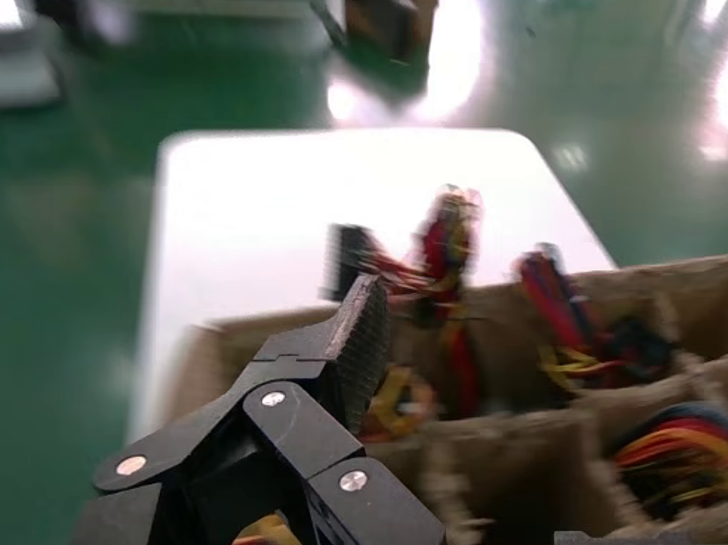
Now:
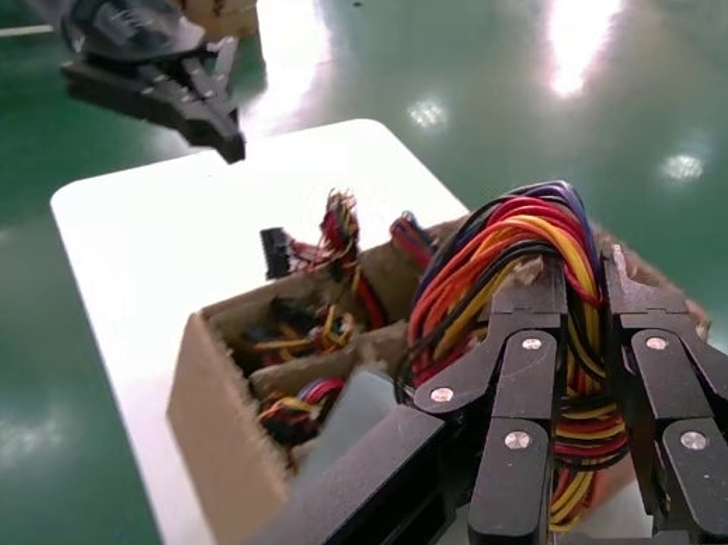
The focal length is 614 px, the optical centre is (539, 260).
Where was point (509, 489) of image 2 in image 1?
on the gripper
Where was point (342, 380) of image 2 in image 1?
hidden
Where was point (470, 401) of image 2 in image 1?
on the gripper
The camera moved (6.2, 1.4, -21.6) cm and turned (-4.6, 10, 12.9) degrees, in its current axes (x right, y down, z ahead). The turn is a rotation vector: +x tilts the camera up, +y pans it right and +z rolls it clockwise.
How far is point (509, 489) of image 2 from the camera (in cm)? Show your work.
Match in image 1: it moves with the camera, so can't triangulate
Estimated depth ≈ 8.1 cm
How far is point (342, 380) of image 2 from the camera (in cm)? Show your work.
Match in image 1: hidden, so can't triangulate
Estimated depth ≈ 52.5 cm
